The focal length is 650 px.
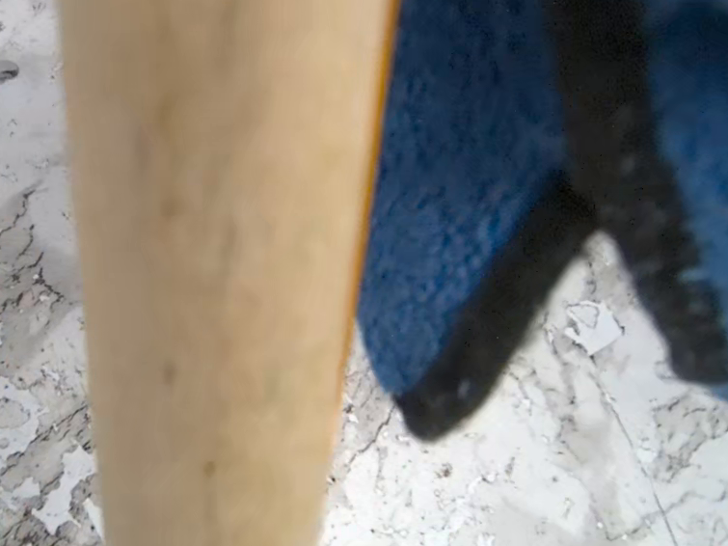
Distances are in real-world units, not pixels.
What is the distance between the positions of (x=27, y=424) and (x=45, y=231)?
7.5 cm

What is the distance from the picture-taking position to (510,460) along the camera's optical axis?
238 mm

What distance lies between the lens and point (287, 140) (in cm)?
4.2

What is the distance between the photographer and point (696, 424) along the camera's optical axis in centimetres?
27.3

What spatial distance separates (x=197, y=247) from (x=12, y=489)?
172 millimetres

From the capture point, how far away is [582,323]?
0.930ft

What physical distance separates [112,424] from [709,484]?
25.4 cm

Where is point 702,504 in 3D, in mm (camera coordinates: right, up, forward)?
(107, -73, 254)

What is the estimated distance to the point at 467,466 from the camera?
0.231m

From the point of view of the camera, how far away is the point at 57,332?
0.677 ft

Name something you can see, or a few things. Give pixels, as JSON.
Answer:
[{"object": "wooden handle", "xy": [199, 524]}, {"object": "held sickle", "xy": [218, 225]}]

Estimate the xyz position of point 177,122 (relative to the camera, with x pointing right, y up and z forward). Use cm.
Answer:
(-1.2, 0.9, 4.0)

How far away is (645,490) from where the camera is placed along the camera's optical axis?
9.82 inches

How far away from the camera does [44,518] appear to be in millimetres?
173
